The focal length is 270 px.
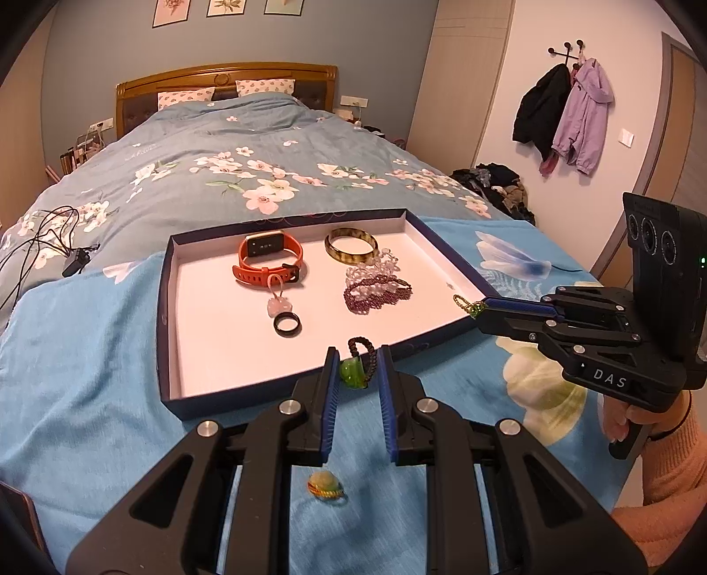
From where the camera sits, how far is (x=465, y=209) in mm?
720

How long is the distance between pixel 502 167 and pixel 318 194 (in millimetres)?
1505

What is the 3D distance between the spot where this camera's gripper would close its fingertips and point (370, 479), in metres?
0.086

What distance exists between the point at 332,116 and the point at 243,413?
1.955 meters

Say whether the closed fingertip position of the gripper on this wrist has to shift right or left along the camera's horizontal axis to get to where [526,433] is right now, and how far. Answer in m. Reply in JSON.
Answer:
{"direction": "right", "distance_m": 0.050}

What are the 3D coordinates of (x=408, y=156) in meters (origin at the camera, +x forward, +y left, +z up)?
(1.088, -0.225, 0.564)

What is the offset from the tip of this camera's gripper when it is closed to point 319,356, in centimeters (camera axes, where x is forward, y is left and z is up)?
(7.1, 2.8, -1.9)

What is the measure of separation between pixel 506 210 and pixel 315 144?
3.717 feet

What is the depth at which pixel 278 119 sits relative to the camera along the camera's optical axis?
1.344m

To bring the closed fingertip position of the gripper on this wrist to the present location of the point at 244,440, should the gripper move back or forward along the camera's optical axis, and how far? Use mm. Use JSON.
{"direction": "back", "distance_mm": 63}

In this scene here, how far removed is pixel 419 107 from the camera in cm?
217.0

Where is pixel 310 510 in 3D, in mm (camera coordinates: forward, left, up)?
(116, 27, -130)

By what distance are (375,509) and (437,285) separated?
0.232 metres

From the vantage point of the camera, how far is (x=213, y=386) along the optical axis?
0.163 meters

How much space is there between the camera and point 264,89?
1458mm

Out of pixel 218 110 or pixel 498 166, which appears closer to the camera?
pixel 218 110

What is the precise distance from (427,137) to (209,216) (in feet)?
7.714

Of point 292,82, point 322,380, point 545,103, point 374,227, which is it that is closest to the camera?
point 322,380

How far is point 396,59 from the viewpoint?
1814 mm

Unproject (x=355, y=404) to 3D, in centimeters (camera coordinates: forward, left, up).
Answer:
(17.7, 0.1, -8.3)

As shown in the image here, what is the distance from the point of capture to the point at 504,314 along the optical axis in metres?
0.152

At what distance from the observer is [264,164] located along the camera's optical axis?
27.83 inches

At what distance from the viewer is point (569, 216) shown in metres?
1.220

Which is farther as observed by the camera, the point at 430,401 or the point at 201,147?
the point at 201,147

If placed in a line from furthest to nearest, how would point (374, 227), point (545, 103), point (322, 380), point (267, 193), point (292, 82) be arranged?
point (292, 82) > point (545, 103) > point (267, 193) > point (374, 227) > point (322, 380)

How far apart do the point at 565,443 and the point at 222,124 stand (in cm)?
156.3

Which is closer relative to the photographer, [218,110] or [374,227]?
[374,227]
